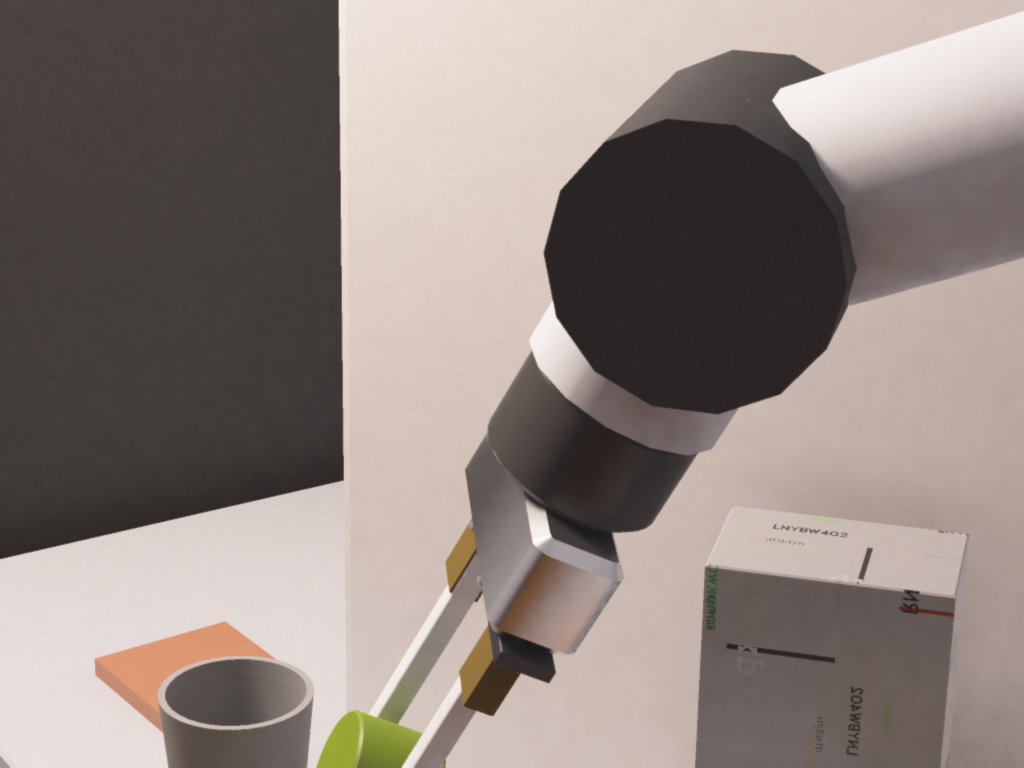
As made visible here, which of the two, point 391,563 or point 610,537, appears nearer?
point 610,537

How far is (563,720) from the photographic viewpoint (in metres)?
1.08

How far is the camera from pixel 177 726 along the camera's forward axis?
947 mm

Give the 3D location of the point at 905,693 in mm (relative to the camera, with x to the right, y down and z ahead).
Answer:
(156, 123, 918)

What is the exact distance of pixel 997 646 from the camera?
38.94 inches

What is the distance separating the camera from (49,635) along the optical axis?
1.24m

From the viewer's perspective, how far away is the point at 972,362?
95.2 cm

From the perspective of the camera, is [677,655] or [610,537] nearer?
[610,537]

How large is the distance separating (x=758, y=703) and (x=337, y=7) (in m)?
0.60

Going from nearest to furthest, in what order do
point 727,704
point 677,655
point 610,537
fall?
point 610,537, point 727,704, point 677,655

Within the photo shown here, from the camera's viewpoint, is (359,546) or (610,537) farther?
(359,546)

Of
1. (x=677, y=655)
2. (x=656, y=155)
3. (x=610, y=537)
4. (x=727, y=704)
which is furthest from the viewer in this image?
(x=677, y=655)

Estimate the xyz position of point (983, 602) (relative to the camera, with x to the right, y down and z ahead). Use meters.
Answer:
(0.201, 0.093, 0.985)

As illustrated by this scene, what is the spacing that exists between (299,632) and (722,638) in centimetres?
37.9

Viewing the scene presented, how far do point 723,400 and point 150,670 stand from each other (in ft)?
1.74

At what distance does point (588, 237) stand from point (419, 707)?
42.5 centimetres

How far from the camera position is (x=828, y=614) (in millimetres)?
915

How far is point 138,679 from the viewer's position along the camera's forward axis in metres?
1.18

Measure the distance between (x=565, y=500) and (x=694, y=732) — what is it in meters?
0.30

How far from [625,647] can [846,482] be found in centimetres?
13.7

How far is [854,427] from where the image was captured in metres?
0.98

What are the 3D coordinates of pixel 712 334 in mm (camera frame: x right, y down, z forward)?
(64, -16, 738)

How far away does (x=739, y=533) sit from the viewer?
95.1 centimetres
